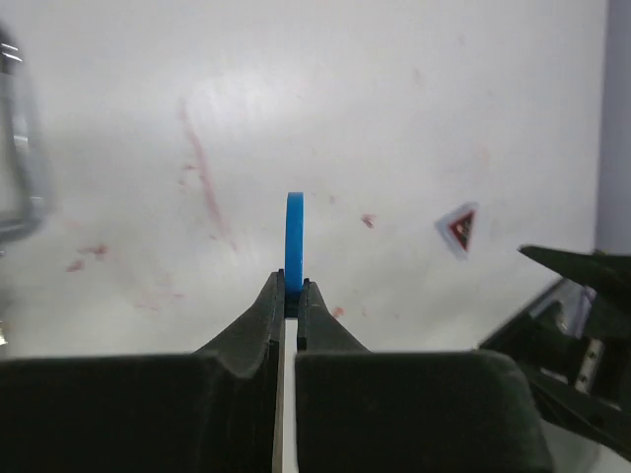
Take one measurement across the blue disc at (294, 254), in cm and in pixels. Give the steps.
True span ≈ 3.5 cm
Edge pixels: (294, 192), (294, 295)
Span in the image = 295 - 192 = 103 px
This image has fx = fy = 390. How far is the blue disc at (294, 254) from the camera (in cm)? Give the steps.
Distance from the camera = focal length · true span / span in the image = 390 · 3.5 / 103 = 13.3 cm
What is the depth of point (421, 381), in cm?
4.0
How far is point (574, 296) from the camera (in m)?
0.710
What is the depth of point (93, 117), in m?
0.225
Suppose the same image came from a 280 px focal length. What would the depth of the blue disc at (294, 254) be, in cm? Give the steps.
Distance from the camera = focal length · true span / span in the image = 280 · 3.5 / 103 = 9.5 cm
